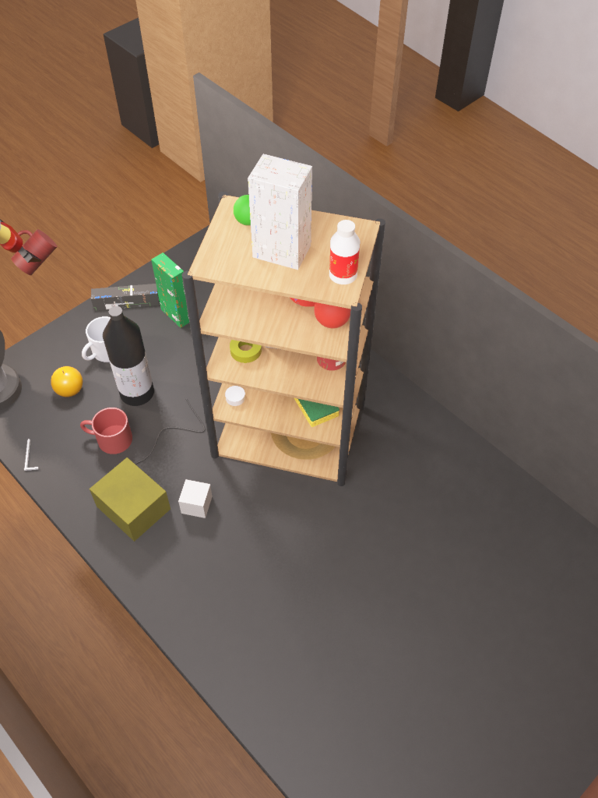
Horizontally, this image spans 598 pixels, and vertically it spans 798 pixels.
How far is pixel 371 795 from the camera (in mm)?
1582

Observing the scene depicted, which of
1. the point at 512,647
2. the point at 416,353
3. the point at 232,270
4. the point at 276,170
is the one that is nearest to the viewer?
the point at 276,170

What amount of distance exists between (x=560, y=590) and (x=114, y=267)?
87.87 inches

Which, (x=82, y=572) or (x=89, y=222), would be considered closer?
(x=82, y=572)

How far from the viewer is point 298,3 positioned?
14.761ft

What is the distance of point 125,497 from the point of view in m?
1.85

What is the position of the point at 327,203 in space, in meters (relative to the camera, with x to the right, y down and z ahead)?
(0.068, -0.464, 1.979)

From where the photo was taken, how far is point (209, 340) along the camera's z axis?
7.310 feet

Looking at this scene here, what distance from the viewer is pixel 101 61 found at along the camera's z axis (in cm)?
418.0

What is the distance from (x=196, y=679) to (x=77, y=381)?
2.629ft

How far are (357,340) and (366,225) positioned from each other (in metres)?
0.23

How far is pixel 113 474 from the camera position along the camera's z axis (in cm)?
188.9

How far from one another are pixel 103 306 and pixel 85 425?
0.38m

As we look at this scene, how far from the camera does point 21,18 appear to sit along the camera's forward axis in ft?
14.47

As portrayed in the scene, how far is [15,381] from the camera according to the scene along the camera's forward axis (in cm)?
210.5

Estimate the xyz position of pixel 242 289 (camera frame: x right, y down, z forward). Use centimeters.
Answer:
(-11.5, -22.4, 169.9)

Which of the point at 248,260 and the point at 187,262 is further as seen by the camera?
the point at 187,262
